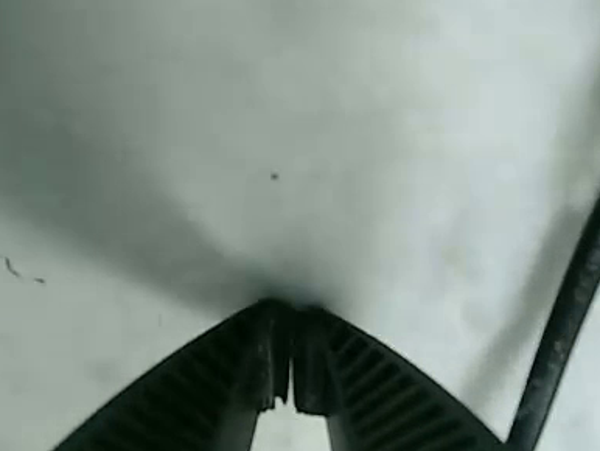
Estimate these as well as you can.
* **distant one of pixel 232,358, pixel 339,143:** pixel 339,143
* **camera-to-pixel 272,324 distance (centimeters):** 13.6
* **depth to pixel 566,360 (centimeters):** 16.0
